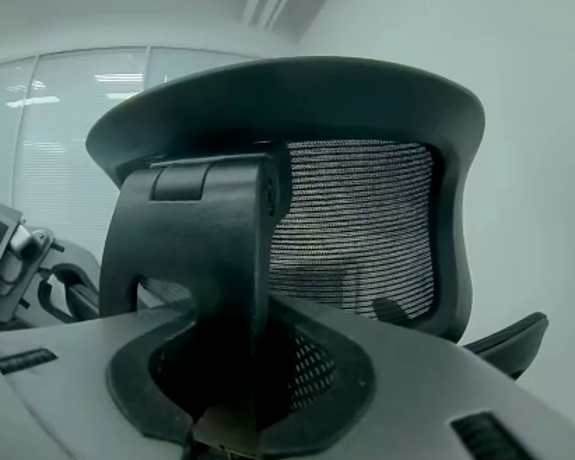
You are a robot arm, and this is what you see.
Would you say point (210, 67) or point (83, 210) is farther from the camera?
point (210, 67)
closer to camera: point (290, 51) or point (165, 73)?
point (165, 73)
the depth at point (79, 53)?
80.6 cm
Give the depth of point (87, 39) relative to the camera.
79.3 cm
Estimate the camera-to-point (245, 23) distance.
132.1 cm
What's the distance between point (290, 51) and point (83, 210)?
227.7 cm
